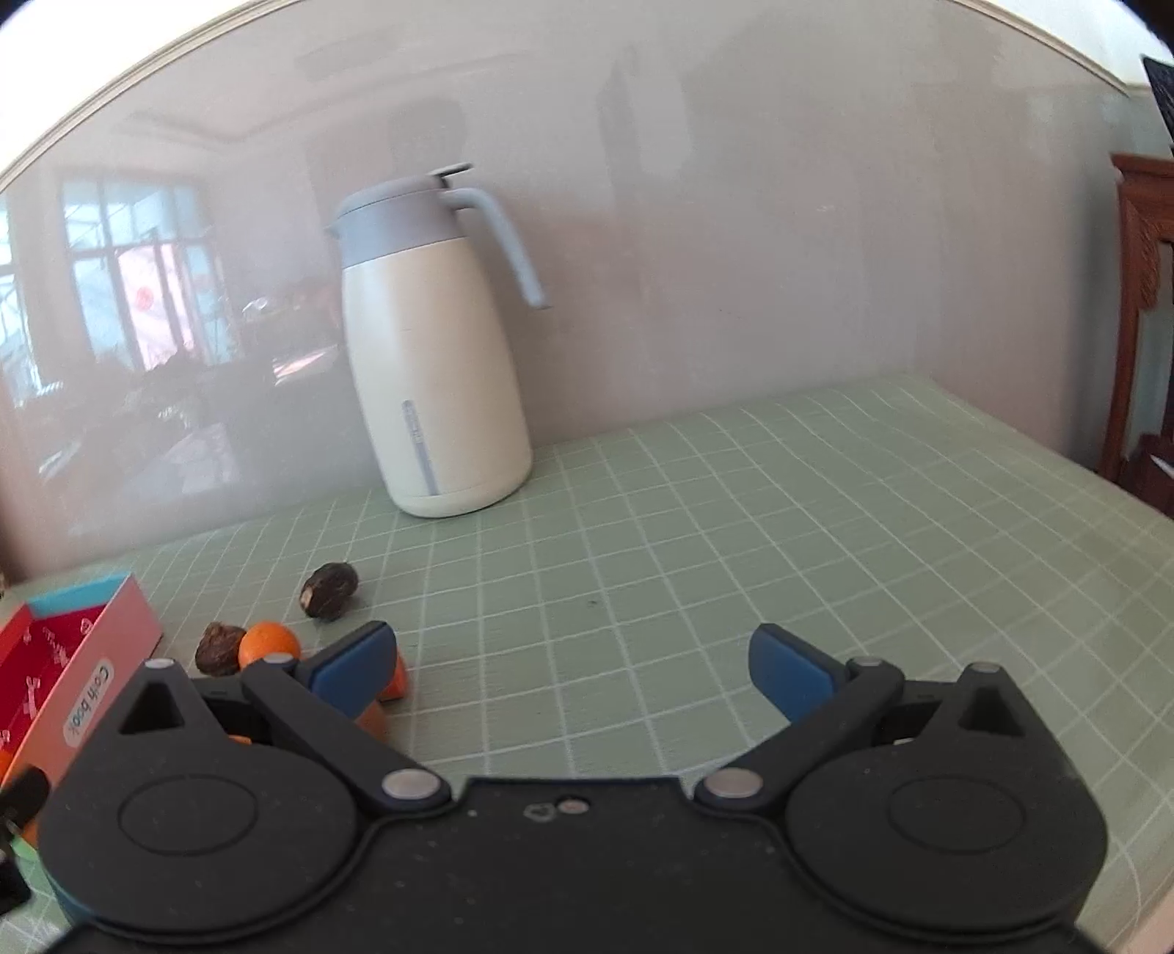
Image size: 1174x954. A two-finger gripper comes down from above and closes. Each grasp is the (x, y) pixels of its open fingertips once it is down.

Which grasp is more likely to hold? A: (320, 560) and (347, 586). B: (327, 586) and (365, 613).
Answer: B

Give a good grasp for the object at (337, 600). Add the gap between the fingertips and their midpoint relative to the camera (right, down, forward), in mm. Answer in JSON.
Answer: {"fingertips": [[292, 622], [379, 586]], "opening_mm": 63, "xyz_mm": [-152, 66, 317]}

